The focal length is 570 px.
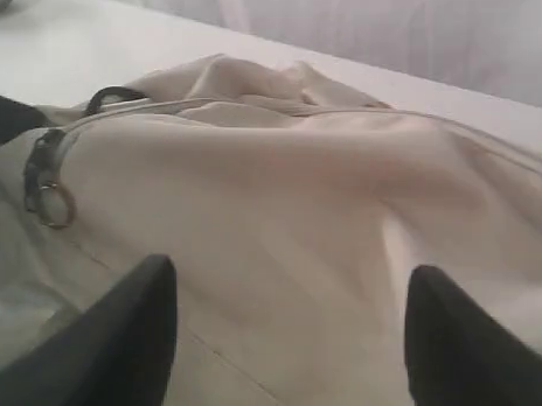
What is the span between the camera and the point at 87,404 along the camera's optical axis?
0.07 metres

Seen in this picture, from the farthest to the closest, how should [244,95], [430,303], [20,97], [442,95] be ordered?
[20,97] → [442,95] → [244,95] → [430,303]

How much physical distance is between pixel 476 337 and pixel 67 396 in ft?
0.19

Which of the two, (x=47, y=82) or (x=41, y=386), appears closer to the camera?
(x=41, y=386)

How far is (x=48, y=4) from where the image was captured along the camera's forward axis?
105.8cm

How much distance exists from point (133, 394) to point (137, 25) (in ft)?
3.02

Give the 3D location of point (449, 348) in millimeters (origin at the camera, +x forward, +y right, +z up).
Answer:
(94, 29, -23)

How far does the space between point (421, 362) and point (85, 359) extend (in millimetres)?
60

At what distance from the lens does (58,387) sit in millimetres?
74

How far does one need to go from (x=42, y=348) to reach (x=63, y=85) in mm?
783

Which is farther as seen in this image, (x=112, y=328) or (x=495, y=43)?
(x=495, y=43)

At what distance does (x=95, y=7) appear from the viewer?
1.01m

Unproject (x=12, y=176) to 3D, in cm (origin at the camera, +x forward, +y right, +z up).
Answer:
(44.6, -19.5, 2.1)

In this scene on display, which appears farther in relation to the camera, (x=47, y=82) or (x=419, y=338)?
(x=47, y=82)

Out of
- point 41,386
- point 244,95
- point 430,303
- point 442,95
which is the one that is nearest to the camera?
point 41,386

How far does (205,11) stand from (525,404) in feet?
3.32

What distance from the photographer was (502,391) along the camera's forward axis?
0.08 meters

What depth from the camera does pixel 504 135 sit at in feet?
1.86

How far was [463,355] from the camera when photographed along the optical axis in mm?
88

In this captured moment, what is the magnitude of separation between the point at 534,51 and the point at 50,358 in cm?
67.1

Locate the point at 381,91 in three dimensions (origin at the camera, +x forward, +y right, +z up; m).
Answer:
(0.657, 0.128, 0.130)

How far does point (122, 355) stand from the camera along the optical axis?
8.9 centimetres

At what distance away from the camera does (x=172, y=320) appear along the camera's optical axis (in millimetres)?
121
